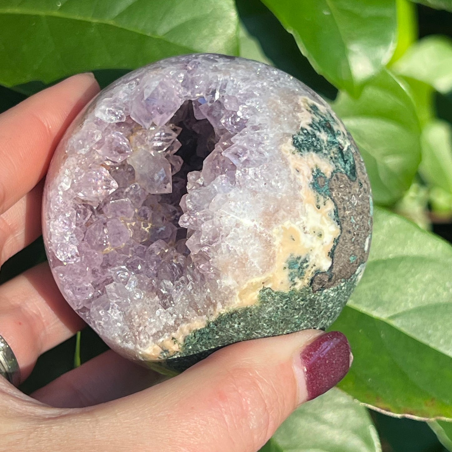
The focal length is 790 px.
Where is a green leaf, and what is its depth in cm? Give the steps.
Location: (384, 134)
Endpoints: (372, 78), (398, 199)
Size in the image = sqrt((398 - 372)^2 + (199 - 78)^2) = 124 px
Physical size ≈ 3.6 cm
Depth = focal length * physical size / size in the image = 790 * 3.6 / 124 = 22.9 cm
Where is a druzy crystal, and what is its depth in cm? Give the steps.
Location: (205, 208)
Endpoints: (45, 237), (366, 180)
Size in the image = sqrt((366 - 45)^2 + (237 - 180)^2) = 326 px
Physical size ≈ 7.2 cm
Depth = focal length * physical size / size in the image = 790 * 7.2 / 326 = 17.4 cm
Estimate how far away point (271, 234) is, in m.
0.164
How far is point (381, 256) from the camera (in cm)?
21.5
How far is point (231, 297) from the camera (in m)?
0.168
